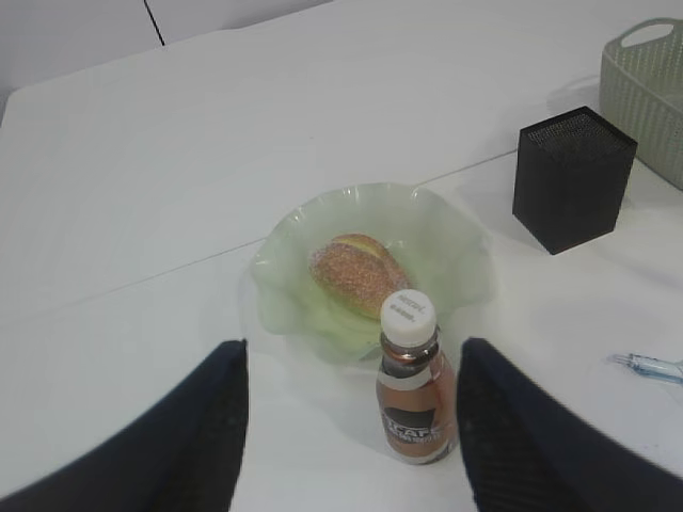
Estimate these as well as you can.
**how far away is the coffee at (413, 384) from the camera in this shot
[a] 32.9 centimetres
[b] 66.6 centimetres
[c] 272.5 centimetres
[d] 134.7 centimetres**
a

**So how far away from us is the surface at (469, 51) in this picture?
[a] 41.6 centimetres
[b] 10.8 centimetres
[c] 81.6 centimetres
[d] 21.2 centimetres**
c

**Who is nearer to the camera, the surface at (181, 94) or the surface at (388, 143)?
[a] the surface at (181, 94)
[b] the surface at (388, 143)**
b

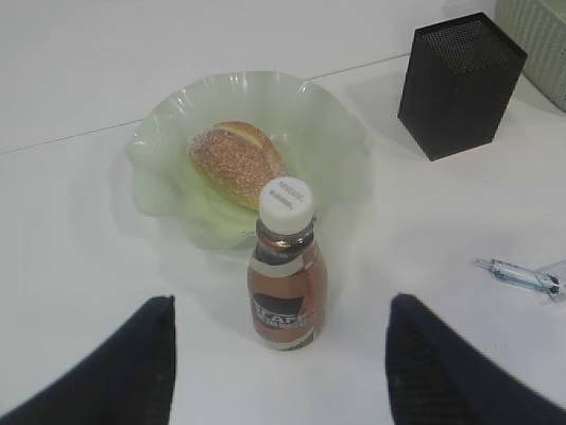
**how far away is the surface at (553, 308) from the camera in this shot
[a] 92.1 centimetres
[b] 43.0 centimetres
[c] 134.8 centimetres
[d] 62.9 centimetres**
b

**So how far away from us is the coffee at (287, 276) in this picture?
[a] 12.3 centimetres
[b] 33.1 centimetres
[c] 54.4 centimetres
[d] 20.1 centimetres**
b

**Who is nearer to the camera, the surface at (288, 216) or the surface at (239, 273)?
[a] the surface at (239, 273)
[b] the surface at (288, 216)**
b

